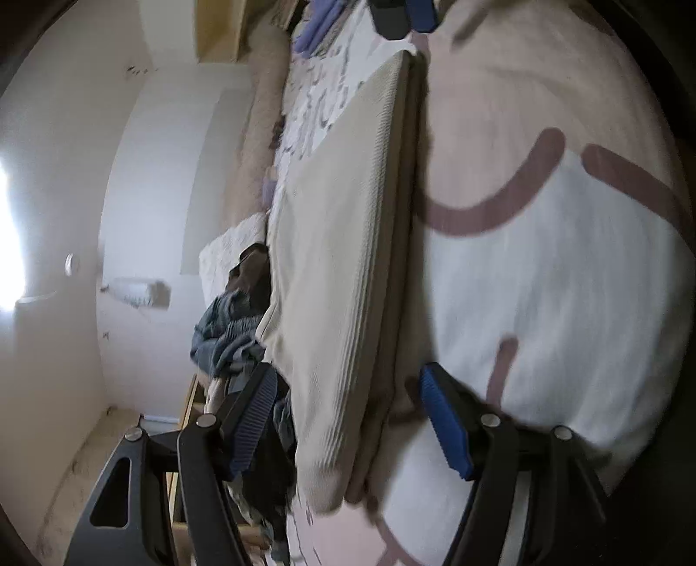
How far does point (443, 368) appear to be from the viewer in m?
0.094

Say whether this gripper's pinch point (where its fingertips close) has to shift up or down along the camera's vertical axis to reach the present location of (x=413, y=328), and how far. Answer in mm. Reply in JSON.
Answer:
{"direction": "up", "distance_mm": 21}

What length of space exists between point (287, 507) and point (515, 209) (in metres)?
0.490

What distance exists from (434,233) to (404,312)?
38 millimetres

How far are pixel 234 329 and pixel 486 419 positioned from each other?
1.901 feet

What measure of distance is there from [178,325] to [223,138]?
1062 mm

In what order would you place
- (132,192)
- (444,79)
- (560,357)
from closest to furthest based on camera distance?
(560,357)
(444,79)
(132,192)

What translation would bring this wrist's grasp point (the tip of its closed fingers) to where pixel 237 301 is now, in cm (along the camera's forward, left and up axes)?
(48.6, 26.2, 2.6)

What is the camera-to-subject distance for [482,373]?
7.7 cm

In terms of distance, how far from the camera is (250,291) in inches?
25.22

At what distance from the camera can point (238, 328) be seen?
565 mm

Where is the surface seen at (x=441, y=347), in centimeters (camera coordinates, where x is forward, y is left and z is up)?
(9.7, -3.7, -1.9)

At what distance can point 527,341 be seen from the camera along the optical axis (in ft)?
0.201

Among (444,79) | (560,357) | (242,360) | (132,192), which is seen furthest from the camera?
(132,192)

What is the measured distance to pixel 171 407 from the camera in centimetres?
125.0

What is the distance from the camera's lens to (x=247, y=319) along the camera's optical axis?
0.570 meters

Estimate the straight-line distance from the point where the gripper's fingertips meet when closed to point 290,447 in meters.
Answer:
0.266

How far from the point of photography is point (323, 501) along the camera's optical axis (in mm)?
113

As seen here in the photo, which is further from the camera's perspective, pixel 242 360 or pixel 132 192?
pixel 132 192

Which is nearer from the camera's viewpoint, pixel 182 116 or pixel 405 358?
pixel 405 358

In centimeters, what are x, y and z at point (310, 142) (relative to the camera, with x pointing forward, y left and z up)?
(38.5, 5.6, 25.4)

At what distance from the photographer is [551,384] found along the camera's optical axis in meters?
0.052

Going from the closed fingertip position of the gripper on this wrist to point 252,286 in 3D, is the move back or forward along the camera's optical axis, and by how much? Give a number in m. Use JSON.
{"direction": "forward", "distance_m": 0.514}

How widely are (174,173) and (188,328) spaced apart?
33.63 inches

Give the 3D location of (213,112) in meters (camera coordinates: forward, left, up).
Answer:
(1.143, 0.765, 1.076)

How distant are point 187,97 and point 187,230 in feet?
2.859

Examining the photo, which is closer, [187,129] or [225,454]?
[225,454]
